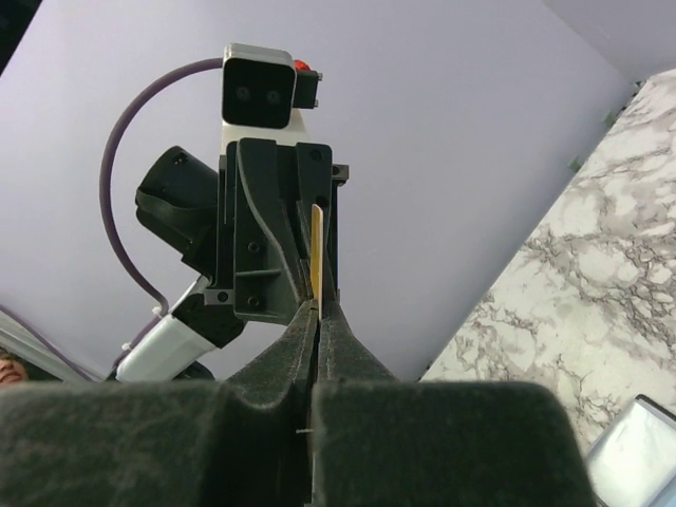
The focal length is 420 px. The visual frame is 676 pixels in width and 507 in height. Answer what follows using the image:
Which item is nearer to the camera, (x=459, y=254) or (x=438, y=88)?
(x=438, y=88)

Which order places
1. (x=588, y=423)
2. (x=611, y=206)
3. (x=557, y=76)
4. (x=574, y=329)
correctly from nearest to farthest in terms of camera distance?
1. (x=588, y=423)
2. (x=574, y=329)
3. (x=611, y=206)
4. (x=557, y=76)

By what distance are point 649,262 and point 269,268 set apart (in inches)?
19.27

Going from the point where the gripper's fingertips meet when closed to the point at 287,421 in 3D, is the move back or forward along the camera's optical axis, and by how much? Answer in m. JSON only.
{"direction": "back", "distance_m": 0.098}

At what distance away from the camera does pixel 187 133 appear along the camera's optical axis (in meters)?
0.72

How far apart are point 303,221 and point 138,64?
667 millimetres

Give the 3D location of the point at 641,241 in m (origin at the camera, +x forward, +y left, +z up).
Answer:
(0.516, -0.379, 0.019)

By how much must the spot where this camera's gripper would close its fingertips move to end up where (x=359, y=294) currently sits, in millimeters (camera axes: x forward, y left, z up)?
(665, -42, -54)

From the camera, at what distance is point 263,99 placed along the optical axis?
246 millimetres

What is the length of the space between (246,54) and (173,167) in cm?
10.5

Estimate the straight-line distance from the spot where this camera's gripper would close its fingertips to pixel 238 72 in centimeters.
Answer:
15.6

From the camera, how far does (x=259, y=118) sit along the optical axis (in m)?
0.25

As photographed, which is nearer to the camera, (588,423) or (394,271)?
(588,423)

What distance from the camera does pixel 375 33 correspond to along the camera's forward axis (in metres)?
0.73

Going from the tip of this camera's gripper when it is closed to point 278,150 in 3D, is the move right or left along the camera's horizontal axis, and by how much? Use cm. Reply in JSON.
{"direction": "left", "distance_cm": 2.9}

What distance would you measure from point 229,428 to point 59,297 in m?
0.89

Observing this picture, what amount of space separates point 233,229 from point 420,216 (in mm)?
598

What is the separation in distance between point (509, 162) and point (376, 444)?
33.12 inches

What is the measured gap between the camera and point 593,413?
43.8 centimetres

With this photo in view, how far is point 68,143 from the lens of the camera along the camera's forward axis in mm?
713

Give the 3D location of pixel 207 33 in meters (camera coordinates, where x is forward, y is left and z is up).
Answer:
(0.700, 0.228, 0.381)

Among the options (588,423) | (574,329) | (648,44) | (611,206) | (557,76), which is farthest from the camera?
(557,76)

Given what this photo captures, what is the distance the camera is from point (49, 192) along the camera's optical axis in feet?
2.38

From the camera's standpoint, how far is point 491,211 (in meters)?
0.80

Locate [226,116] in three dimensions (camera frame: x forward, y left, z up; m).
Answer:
(0.248, 0.069, 0.084)

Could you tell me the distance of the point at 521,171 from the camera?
78.9 cm
